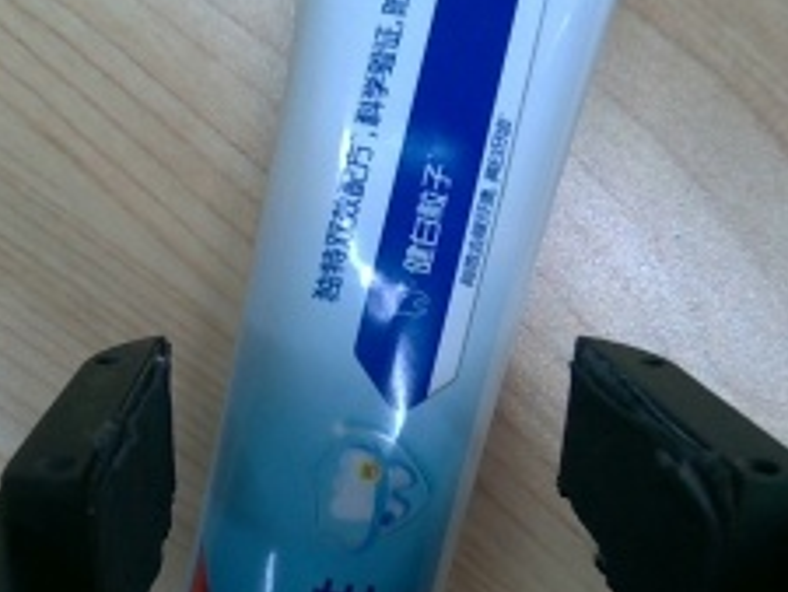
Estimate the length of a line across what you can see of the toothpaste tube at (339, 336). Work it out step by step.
Real size ≈ 3.7 cm
Endpoints: (248, 317), (501, 372)
Size in the image = √((501 - 248)² + (372 - 317)²) = 259 px
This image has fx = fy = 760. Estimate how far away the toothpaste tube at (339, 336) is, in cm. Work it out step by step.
Depth = focal length × real size / size in the image = 760 × 3.7 / 259 = 10.9 cm
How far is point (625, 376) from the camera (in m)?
0.087
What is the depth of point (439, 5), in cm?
10.4
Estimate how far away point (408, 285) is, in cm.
10.2
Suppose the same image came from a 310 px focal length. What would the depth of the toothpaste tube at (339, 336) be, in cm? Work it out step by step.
Depth = focal length × real size / size in the image = 310 × 3.7 / 259 = 4.4 cm
